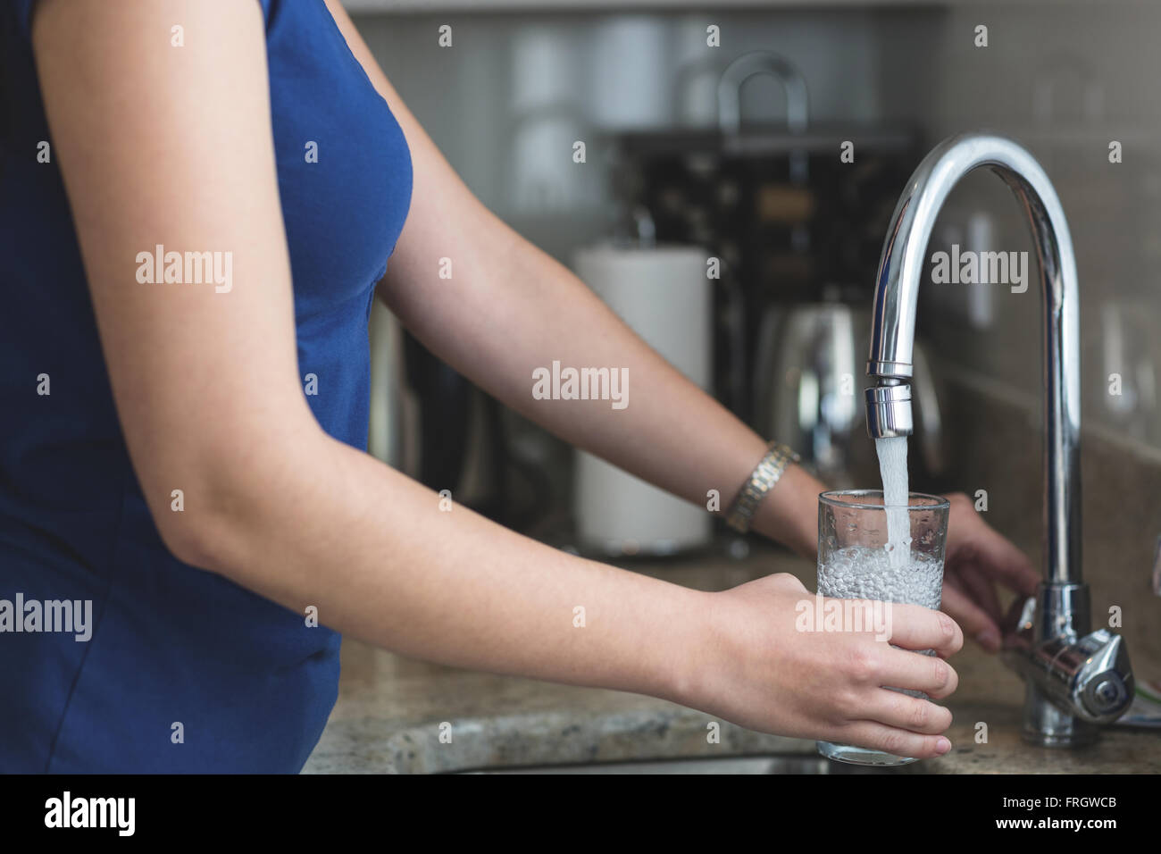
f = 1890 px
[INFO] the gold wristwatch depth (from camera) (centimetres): 103.3
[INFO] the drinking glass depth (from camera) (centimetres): 88.9
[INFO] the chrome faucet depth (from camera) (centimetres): 102.5
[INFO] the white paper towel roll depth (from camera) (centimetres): 157.2
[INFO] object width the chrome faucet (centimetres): 11.3
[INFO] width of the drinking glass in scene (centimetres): 5.7
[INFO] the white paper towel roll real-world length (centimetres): 25.2
